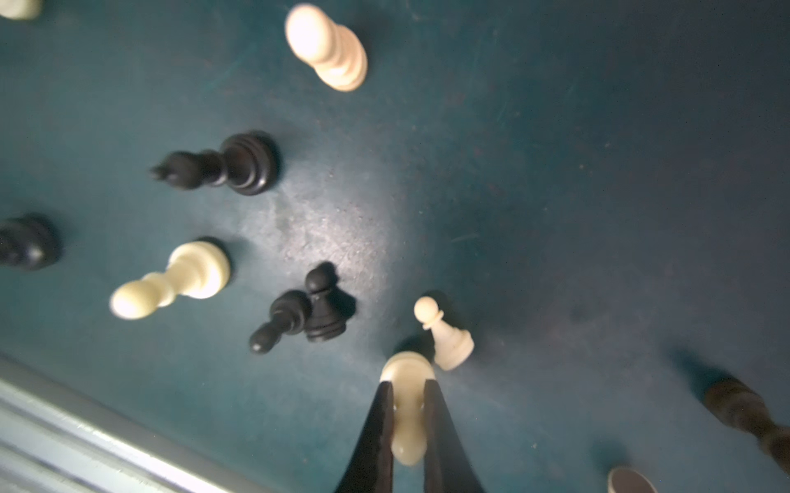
1. For this image, determine the depth of the white pawn at 196,276. Report lengths in inches. Format: JSON
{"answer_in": 4.1}
2. My fingers vs the white pawn at 196,276: how far apart, left to right (inches)? Format: JSON Count right as positive.
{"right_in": -3.0}
3. What vertical offset, in the gripper frame, lies between the white pawn at 196,276 and the gripper's approach axis (inches)? Format: JSON Count up as positive.
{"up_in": 1.2}
